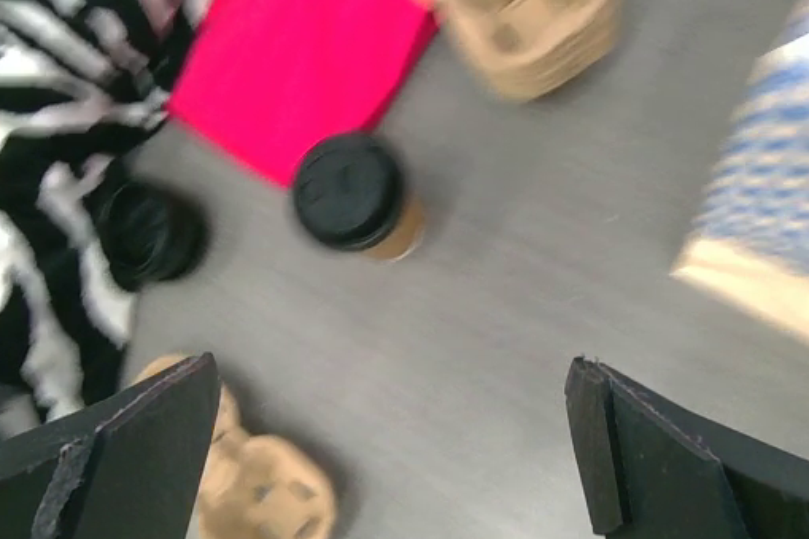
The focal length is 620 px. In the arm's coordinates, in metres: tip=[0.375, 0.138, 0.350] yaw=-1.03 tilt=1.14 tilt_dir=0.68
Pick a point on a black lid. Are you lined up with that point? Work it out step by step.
Black lid: at (350, 183)
Spot straight below the gripper: (525, 427)
Gap right in the image ≈ -0.101 m
Gap up in the image ≈ 0.159 m
Image right, in the arm's axes = (cos(yaw), sin(yaw)) = (cos(-1.03), sin(-1.03)) = (0.515, -0.857)
Image up, in the arm's axes = (-sin(yaw), cos(yaw)) = (0.857, 0.515)
Move = gap right * image right + gap up * image up = -0.101 * (0.515, -0.857) + 0.159 * (0.857, 0.515) = (0.084, 0.168) m
Target = tip + move = (0.375, 0.138) + (0.084, 0.168) = (0.459, 0.306) m
Distance to move = sqrt(0.084^2 + 0.168^2) = 0.188 m
Lined up (within 0.02 m)? 0.188 >= 0.02, so no
